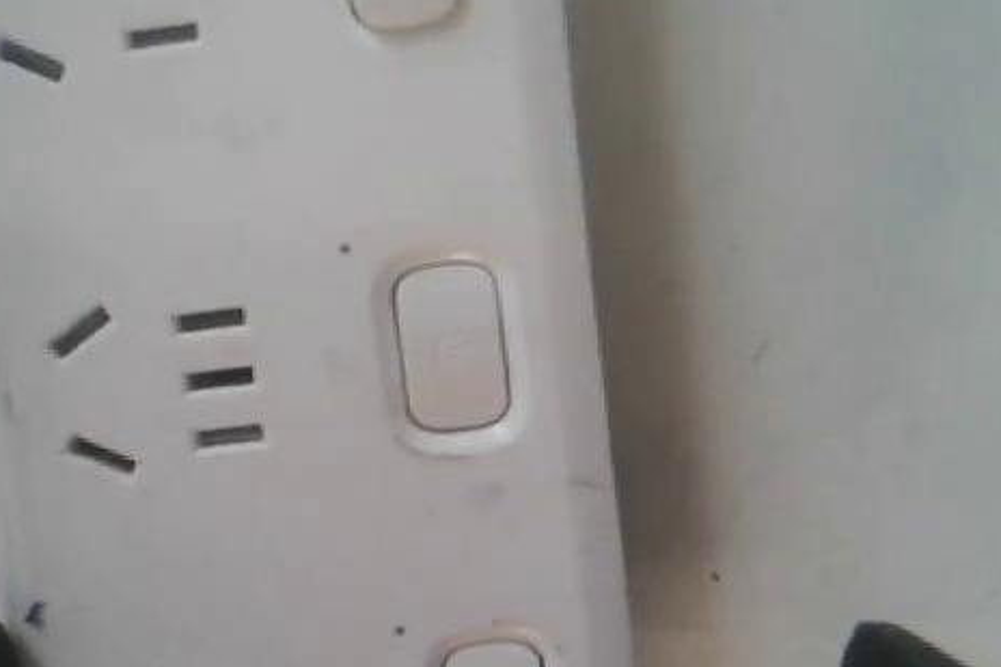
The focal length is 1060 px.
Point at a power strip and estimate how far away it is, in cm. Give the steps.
Position in the image: (266, 182)
Opposite edges: (11, 492), (605, 428)
Size in pixels = sqrt((605 - 11)**2 + (492 - 428)**2) = 597 px
Real size ~ 6.2 cm
Distance from the camera = focal length * real size / size in pixels = 1060 * 6.2 / 597 = 11.0 cm
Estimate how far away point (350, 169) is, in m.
0.105
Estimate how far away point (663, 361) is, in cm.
13.8
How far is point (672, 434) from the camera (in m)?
0.139
